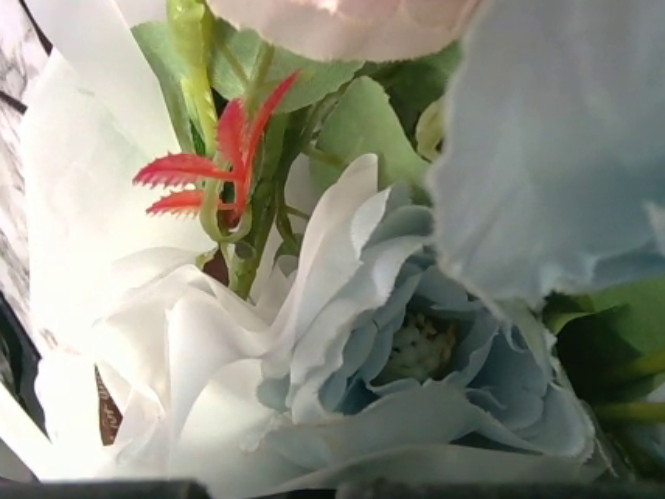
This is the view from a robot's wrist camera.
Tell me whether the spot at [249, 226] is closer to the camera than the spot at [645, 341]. Nope.
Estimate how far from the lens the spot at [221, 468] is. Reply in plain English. The camera depth at the spot at [221, 468] is 8.3 cm.
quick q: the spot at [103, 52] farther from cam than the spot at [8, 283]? Nope.
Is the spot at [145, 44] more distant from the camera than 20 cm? Nope.
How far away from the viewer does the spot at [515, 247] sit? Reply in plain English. As far as I can tell, the spot at [515, 247] is 5.9 cm from the camera.
